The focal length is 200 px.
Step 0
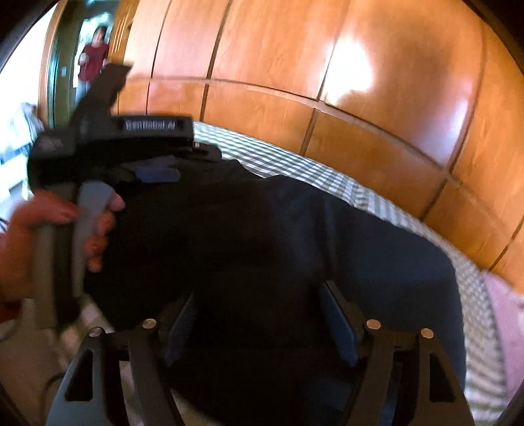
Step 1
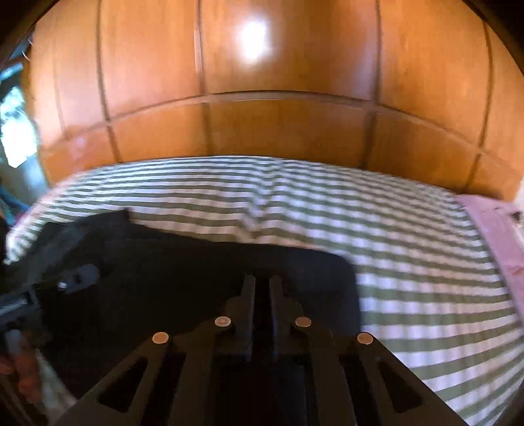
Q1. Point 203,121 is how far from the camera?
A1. ~44.2 cm.

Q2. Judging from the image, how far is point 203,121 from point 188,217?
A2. ~29.9 cm.

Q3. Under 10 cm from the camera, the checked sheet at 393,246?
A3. No.

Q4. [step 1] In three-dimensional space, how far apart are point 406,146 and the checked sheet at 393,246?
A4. ~30.9 cm.

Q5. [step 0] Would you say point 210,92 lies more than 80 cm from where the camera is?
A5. No.

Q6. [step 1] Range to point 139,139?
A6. ~49.8 cm.

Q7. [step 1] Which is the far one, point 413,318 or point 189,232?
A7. Point 189,232.

